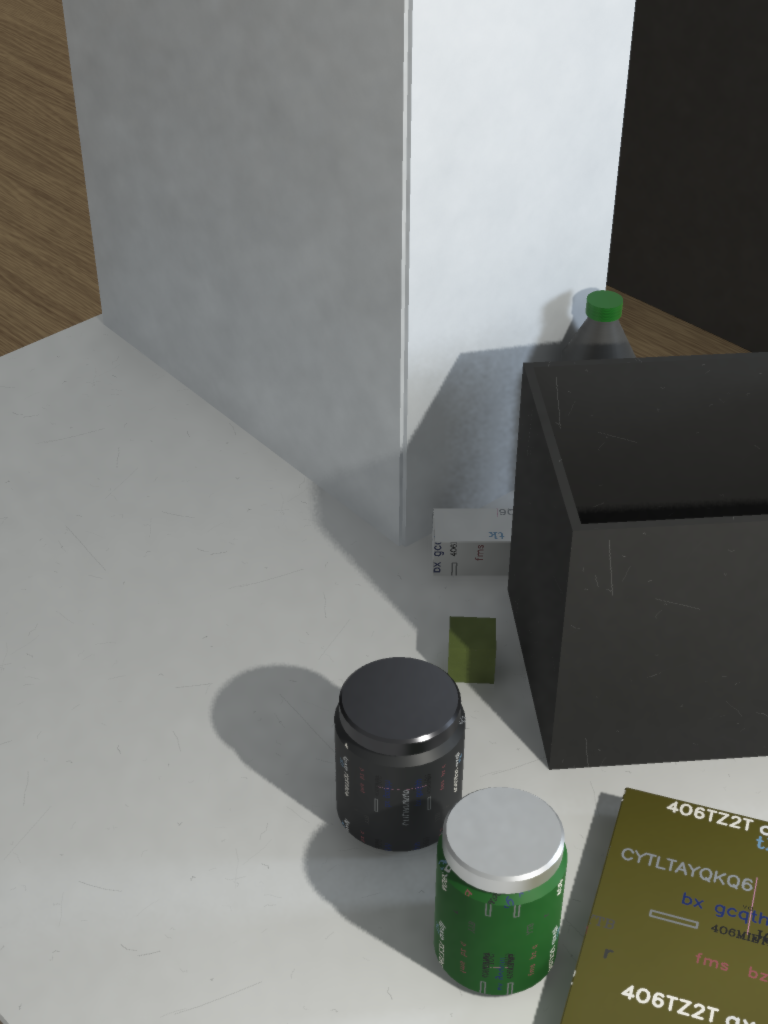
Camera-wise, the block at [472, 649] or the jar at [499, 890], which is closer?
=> The jar.
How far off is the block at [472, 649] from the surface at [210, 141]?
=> 48.4 cm.
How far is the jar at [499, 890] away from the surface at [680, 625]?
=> 23.8 cm.
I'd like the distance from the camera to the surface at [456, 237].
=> 114.8 cm.
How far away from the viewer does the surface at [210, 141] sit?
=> 127.4 cm.
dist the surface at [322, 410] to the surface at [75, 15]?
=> 43.1 cm.
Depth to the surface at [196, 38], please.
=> 122.7 cm.
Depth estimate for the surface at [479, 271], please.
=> 118.5 cm.
